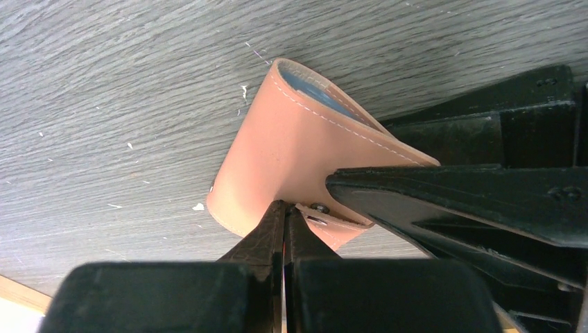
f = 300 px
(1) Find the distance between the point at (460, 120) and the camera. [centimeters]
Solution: 11.1 centimeters
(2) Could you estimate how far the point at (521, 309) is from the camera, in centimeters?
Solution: 10.9 centimeters
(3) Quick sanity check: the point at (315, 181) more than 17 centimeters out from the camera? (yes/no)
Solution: no
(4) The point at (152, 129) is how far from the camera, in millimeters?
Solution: 152 millimeters
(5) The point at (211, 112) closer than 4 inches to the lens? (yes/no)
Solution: no
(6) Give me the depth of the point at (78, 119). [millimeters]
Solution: 152 millimeters
